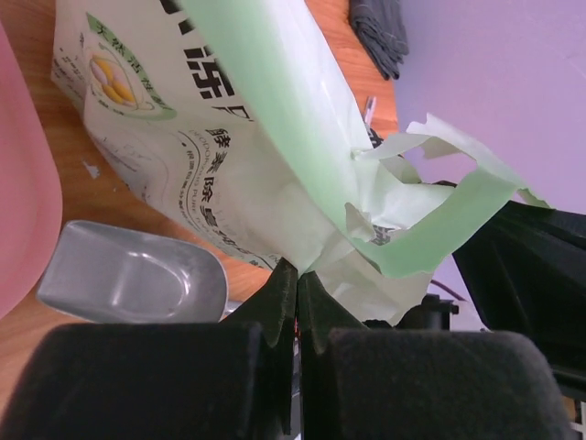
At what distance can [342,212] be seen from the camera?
12.6 centimetres

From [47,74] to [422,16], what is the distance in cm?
71.2

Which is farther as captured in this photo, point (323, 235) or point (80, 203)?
point (80, 203)

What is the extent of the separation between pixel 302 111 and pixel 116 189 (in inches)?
8.64

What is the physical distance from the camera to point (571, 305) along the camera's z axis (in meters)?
0.148

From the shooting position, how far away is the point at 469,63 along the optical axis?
2.256 feet

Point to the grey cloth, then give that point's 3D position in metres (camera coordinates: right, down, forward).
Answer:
(380, 32), at (0.145, -0.338, 0.629)

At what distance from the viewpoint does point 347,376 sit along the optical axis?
32 millimetres

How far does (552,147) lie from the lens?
25.18 inches

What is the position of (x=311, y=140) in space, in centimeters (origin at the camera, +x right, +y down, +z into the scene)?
(0.4, -2.6, 11.4)

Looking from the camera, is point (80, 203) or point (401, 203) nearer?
point (401, 203)

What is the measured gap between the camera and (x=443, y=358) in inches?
1.29

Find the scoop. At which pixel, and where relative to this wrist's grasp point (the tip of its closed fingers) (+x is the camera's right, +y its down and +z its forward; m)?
(128, 275), offset (-0.134, 0.023, 0.133)

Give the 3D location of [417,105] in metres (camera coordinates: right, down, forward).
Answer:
(0.251, -0.249, 0.754)

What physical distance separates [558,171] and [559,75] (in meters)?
0.167

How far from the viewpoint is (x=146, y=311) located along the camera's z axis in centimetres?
29.3

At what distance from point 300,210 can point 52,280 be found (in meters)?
0.182

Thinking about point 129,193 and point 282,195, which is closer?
point 282,195

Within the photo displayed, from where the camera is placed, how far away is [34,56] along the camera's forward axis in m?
0.235
